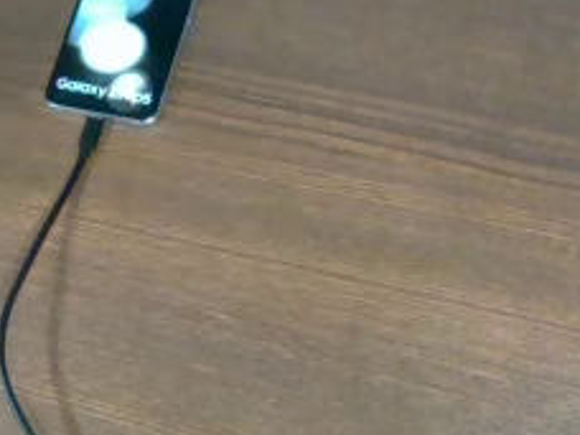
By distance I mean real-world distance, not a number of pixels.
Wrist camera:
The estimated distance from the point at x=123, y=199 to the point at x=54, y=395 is 116 millimeters.
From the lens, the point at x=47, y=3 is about 508 millimeters away.
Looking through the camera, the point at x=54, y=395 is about 424 millimeters away.
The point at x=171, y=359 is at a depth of 429 millimeters.
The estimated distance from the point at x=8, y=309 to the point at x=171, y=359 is 98 millimeters.
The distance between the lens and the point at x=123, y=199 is 461 millimeters.
